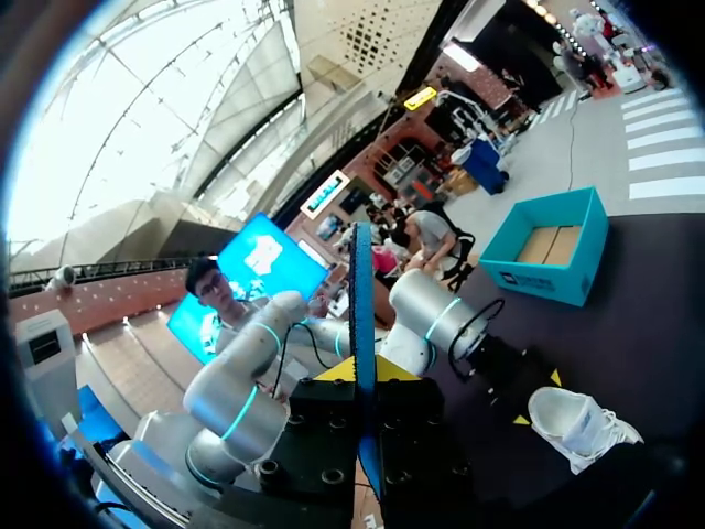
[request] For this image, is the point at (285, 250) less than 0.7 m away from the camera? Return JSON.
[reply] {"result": false}
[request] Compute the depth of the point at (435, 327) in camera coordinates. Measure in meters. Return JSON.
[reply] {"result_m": 0.38}
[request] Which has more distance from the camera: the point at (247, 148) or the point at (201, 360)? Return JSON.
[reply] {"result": "point at (247, 148)"}
